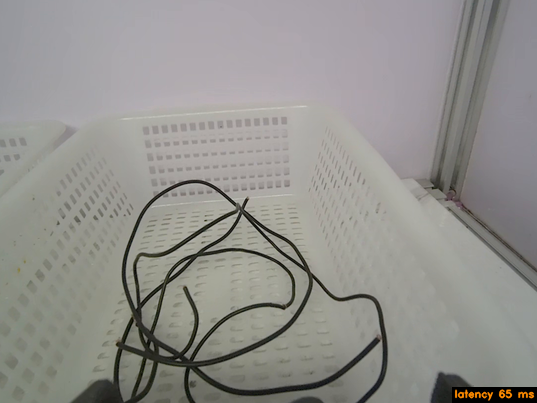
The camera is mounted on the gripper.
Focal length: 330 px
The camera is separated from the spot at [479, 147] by 0.418 m.
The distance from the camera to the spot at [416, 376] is 0.161 m.
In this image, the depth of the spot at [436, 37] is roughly 0.391 m.
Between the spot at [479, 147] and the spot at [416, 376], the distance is 0.352 m.
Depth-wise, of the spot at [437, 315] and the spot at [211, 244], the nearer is the spot at [437, 315].
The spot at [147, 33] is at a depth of 0.346 m.
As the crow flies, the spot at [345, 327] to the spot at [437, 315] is 0.098 m.
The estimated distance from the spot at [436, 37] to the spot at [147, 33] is 0.326 m.
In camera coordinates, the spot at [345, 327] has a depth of 0.240 m.
